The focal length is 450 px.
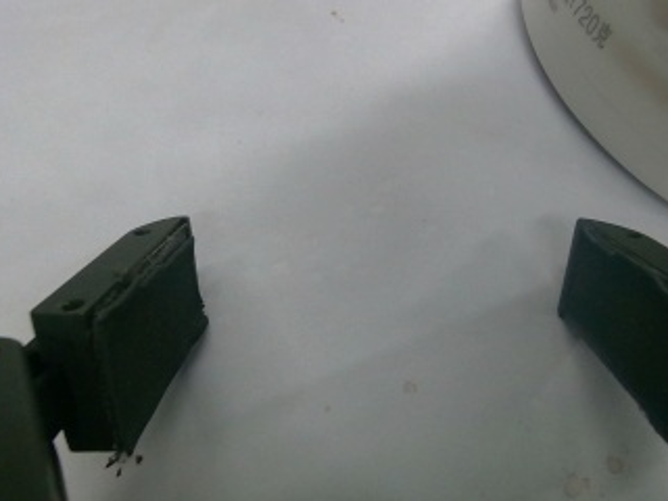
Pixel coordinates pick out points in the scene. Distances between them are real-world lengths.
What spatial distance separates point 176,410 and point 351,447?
0.036m

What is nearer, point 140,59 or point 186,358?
point 186,358

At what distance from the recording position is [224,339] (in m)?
0.101

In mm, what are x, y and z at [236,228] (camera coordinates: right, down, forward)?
(-24, -5, 113)

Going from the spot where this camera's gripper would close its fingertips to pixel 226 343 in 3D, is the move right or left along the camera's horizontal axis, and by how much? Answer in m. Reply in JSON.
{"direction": "left", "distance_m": 0.039}

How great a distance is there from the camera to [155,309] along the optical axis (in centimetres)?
8.0

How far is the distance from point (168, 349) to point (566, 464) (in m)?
0.085

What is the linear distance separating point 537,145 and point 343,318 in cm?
7.4

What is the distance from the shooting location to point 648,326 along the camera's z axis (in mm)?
68

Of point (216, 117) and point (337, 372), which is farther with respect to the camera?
point (216, 117)

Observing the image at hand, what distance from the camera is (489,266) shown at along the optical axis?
10.8cm

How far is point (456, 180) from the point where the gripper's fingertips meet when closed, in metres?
0.031

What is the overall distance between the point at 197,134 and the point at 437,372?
0.087 metres

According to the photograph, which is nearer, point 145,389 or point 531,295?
point 145,389

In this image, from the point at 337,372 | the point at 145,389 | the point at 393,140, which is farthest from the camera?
the point at 393,140

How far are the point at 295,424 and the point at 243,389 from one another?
1.4 centimetres

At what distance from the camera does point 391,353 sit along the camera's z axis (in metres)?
0.101

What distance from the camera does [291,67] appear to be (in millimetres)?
132

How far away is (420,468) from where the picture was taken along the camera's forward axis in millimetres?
92

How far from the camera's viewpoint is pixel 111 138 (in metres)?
0.123

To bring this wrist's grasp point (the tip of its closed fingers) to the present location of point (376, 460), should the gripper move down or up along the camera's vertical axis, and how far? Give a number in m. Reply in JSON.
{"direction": "down", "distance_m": 0.037}

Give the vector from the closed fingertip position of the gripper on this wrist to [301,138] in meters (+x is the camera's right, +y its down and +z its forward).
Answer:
(-0.024, -0.037, 0.010)

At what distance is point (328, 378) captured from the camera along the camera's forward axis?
9.9 centimetres

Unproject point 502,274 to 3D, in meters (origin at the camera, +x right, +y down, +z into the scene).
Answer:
(0.041, 0.006, 0.107)

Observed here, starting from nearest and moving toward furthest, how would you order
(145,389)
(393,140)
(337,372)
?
(145,389)
(337,372)
(393,140)

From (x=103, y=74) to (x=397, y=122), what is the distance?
8.6cm

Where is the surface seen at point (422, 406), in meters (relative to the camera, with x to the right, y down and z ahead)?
(0.019, 0.033, 0.097)
